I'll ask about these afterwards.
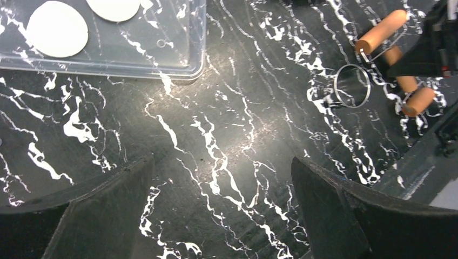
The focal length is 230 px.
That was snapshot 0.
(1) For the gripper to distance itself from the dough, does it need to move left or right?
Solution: Right
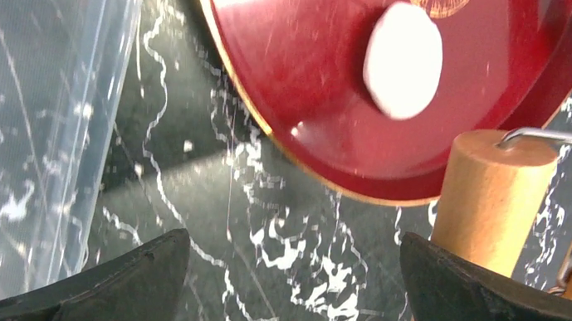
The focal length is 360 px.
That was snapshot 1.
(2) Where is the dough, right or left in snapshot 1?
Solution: Right
